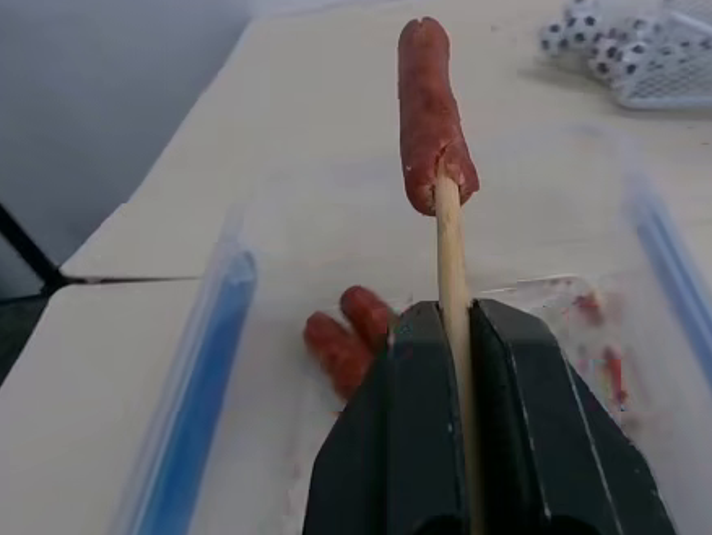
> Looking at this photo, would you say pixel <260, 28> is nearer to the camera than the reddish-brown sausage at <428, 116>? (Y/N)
N
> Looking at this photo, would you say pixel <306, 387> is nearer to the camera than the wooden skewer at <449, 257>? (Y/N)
N
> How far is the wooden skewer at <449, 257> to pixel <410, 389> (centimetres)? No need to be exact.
4
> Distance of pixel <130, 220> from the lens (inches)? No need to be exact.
15
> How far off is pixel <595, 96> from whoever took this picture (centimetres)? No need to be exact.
36
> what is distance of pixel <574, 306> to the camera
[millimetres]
235
